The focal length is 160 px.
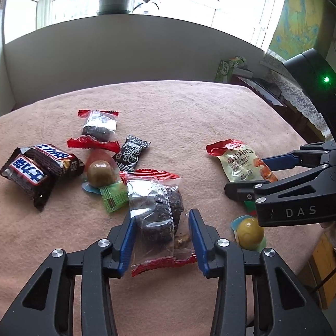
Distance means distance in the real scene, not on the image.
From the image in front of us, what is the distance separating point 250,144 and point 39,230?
28.4 centimetres

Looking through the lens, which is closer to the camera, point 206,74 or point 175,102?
point 175,102

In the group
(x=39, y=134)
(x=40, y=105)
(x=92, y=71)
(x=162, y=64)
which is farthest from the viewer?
(x=162, y=64)

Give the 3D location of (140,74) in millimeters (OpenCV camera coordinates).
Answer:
(-129, -451, 661)

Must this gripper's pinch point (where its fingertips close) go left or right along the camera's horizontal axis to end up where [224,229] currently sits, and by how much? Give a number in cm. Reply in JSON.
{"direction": "right", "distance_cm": 5.5}

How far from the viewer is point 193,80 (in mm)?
800

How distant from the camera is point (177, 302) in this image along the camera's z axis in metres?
0.085

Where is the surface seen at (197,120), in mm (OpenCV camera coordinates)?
(45, -74, 235)

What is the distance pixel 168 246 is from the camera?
0.315ft

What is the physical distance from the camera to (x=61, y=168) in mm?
115

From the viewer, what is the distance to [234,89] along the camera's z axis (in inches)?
14.77

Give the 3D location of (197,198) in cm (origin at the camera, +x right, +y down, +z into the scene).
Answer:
(2.8, 2.8, 14.6)

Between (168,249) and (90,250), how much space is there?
0.051 meters

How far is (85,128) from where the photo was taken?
13.8 cm

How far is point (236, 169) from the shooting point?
0.551 ft

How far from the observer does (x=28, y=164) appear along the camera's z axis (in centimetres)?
11.5

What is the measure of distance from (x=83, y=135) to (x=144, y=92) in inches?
6.96

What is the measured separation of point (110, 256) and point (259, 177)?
6.42 inches

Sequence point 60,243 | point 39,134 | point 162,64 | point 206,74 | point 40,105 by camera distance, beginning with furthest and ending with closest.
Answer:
1. point 206,74
2. point 162,64
3. point 40,105
4. point 39,134
5. point 60,243

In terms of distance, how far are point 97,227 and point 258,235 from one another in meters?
0.135

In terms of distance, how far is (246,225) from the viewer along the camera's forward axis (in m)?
0.121

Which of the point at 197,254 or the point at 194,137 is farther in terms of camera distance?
the point at 194,137

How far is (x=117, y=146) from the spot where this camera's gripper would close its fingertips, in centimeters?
7.6

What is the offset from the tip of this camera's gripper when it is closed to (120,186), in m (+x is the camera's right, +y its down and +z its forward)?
(-0.038, -0.021, 0.005)

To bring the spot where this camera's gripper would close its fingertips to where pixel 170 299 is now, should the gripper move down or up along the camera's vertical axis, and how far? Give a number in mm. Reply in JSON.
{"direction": "down", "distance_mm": 57}

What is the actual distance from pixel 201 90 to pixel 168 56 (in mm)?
496

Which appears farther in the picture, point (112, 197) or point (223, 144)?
point (223, 144)
